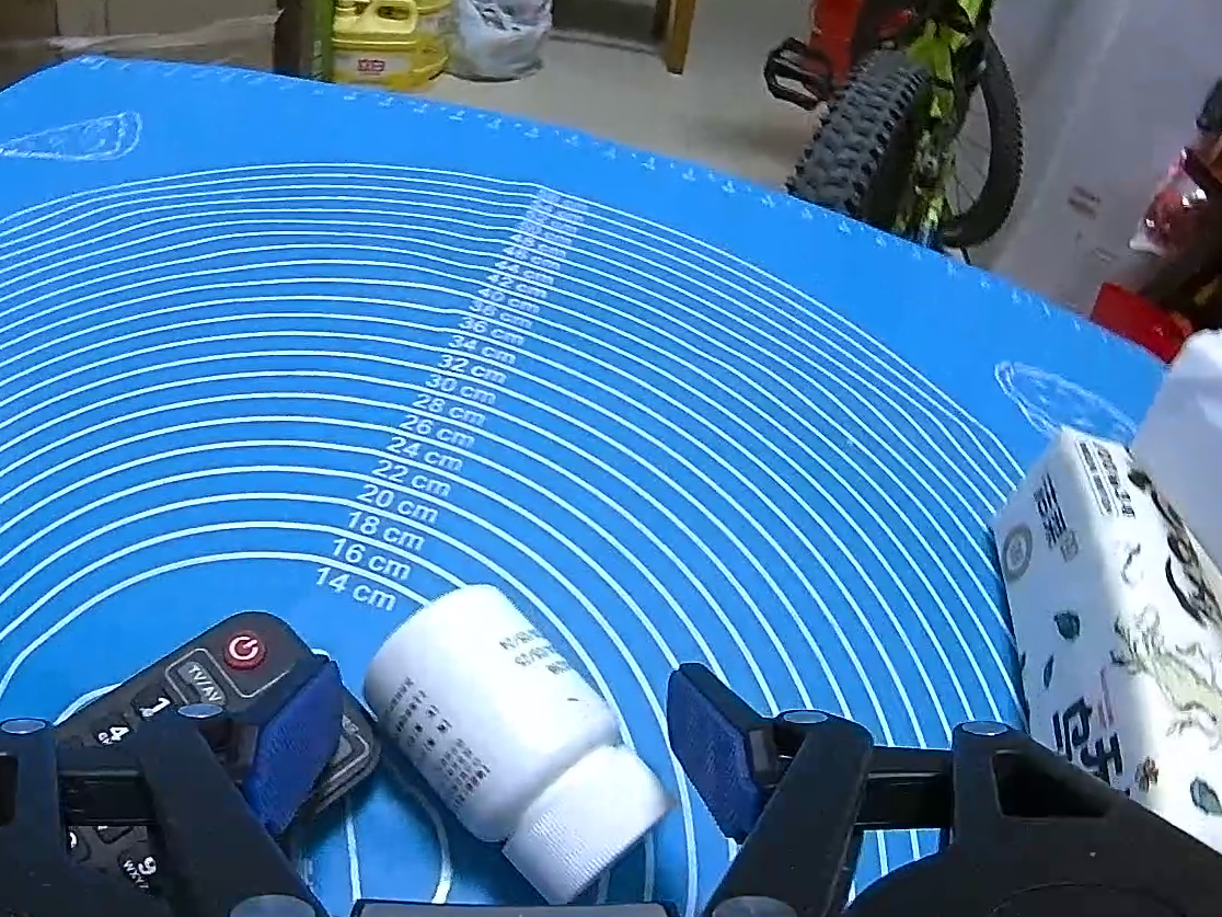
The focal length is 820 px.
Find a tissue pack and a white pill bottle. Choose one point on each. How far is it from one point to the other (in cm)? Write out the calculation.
Tissue pack: pixel (1134, 653), depth ≈ 15.5 cm
White pill bottle: pixel (471, 688), depth ≈ 15.2 cm
Difference across the image ≈ 16.0 cm
Depth difference = 15.5 - 15.2 = 0.3 cm
Distance = √(difference across the image² + depth difference²) = √(16.0² + 0.3²) = 16.0 cm
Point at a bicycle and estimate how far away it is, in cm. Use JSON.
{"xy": [897, 55], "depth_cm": 50.0}
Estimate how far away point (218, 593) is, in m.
0.20
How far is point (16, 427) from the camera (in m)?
0.22
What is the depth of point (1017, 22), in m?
1.15
